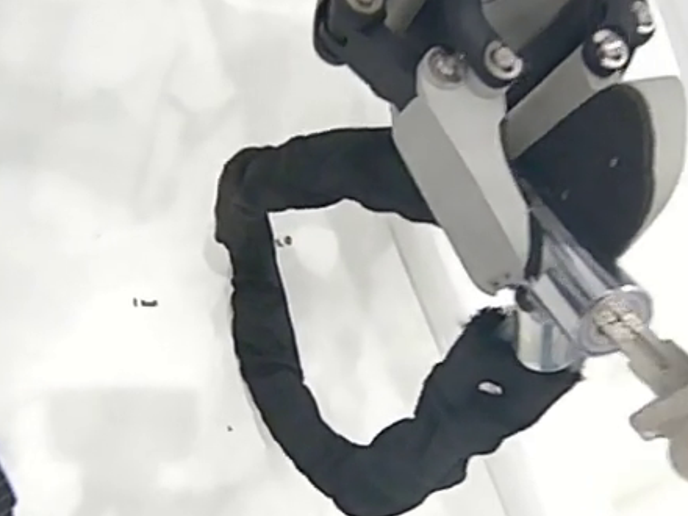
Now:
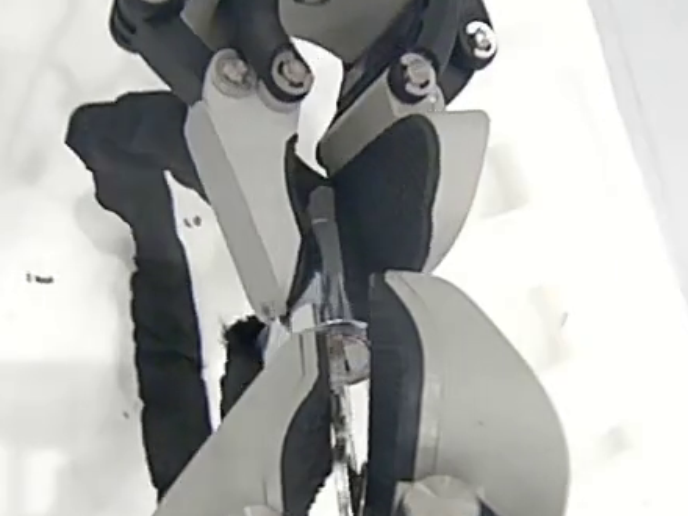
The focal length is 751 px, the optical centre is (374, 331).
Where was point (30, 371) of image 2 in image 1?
[144, 389]
